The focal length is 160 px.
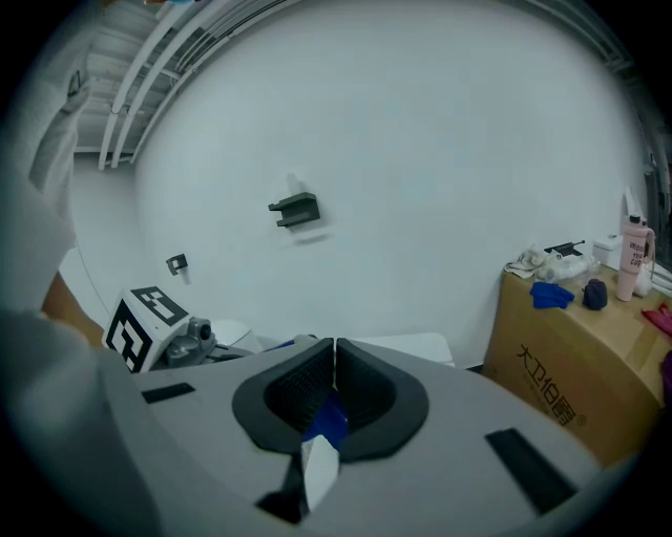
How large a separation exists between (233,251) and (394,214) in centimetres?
77.4

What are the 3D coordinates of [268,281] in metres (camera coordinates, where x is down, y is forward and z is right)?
(0.070, 0.733, -0.333)

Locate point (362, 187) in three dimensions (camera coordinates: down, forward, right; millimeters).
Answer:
(-285, 524, 93)

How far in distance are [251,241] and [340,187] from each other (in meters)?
0.476

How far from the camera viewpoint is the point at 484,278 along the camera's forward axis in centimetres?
50.0

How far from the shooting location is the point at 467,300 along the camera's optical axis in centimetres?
54.2

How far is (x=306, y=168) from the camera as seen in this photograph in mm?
544

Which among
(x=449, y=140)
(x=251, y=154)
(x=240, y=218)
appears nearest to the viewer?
(x=449, y=140)

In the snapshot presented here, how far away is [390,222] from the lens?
0.539 meters

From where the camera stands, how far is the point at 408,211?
0.511 meters

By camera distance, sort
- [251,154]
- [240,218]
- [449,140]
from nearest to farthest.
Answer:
[449,140] < [251,154] < [240,218]

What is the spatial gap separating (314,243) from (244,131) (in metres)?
0.636

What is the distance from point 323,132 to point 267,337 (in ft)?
3.462

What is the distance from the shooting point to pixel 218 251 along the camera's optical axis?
764mm

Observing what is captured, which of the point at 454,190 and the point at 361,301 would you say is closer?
the point at 454,190

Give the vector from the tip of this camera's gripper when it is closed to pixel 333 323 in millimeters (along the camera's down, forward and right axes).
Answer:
(210, 606, -9)

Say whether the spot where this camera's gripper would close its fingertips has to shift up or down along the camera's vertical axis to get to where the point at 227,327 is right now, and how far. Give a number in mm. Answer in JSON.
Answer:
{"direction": "down", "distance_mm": 239}

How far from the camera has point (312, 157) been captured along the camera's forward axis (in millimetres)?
526

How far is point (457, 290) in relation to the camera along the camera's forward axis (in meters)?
0.543

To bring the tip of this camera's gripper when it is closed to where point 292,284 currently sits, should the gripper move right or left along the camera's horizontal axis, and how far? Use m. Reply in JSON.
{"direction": "left", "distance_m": 0.195}

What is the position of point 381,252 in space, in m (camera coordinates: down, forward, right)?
(-0.056, 0.577, 0.168)

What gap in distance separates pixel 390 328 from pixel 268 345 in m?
0.727

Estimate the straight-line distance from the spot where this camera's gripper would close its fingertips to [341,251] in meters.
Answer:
0.519

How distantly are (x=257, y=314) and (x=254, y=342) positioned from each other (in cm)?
19.1

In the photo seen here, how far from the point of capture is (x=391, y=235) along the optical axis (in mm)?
551
